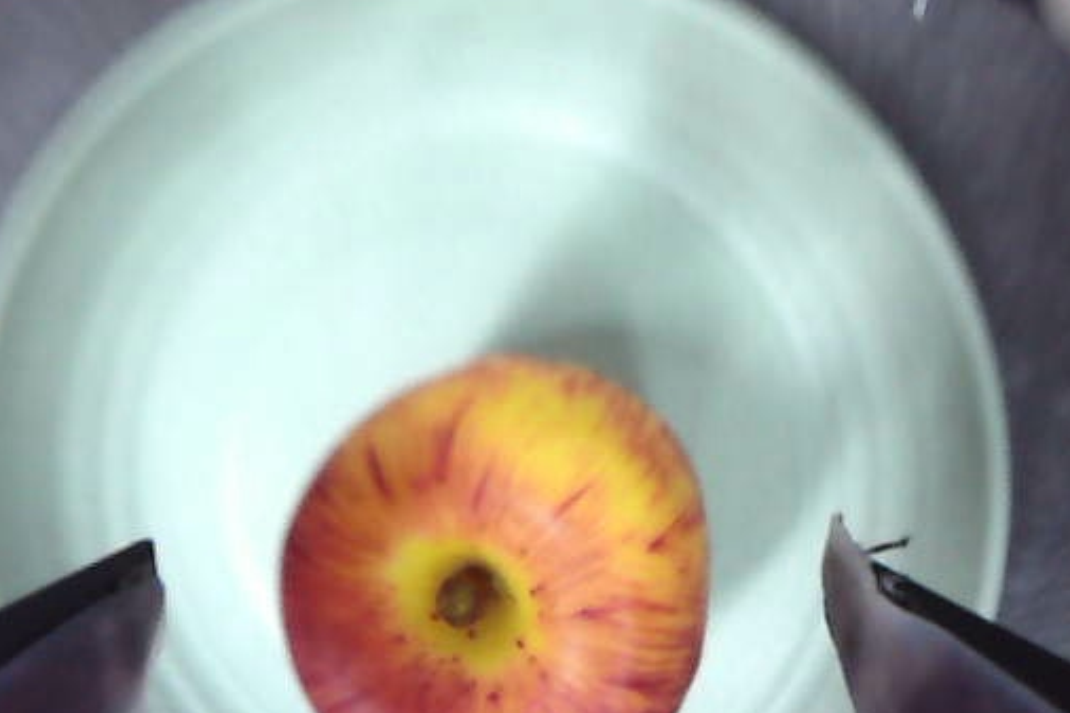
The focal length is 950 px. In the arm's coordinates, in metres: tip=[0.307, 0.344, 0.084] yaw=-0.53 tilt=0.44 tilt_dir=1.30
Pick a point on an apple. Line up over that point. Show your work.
Apple: at (497, 557)
Where the gripper would land: (502, 568)
Gap right in the picture ≈ 0.000 m
Gap up in the picture ≈ 0.002 m
Picture right, in the arm's axes = (cos(yaw), sin(yaw)) = (cos(-0.53), sin(-0.53)) = (0.863, -0.506)
Picture up, in the arm's axes = (-sin(yaw), cos(yaw)) = (0.506, 0.863)
Move = gap right · picture right + gap up · picture up = 0.000 · (0.863, -0.506) + 0.002 · (0.506, 0.863) = (0.001, 0.002) m
New position = tip + move = (0.307, 0.344) + (0.001, 0.002) = (0.308, 0.346) m
Length of the move = √(0.001² + 0.002²) = 0.002 m
Already lined up (within 0.02 m)? 0.002 < 0.02, so yes
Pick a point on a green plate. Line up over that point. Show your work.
Green plate: at (413, 153)
Where the gripper would land: (502, 568)
Gap right in the picture ≈ -0.027 m
Gap up in the picture ≈ 0.077 m
Picture right, in the arm's axes = (cos(yaw), sin(yaw)) = (cos(-0.53), sin(-0.53)) = (0.863, -0.506)
Picture up, in the arm's axes = (-sin(yaw), cos(yaw)) = (0.506, 0.863)
Move = gap right · picture right + gap up · picture up = -0.027 · (0.863, -0.506) + 0.077 · (0.506, 0.863) = (0.016, 0.080) m
New position = tip + move = (0.307, 0.344) + (0.016, 0.080) = (0.323, 0.424) m
Length of the move = √(0.016² + 0.080²) = 0.082 m
Already lined up (within 0.02 m)? 0.082 ≥ 0.02, so no
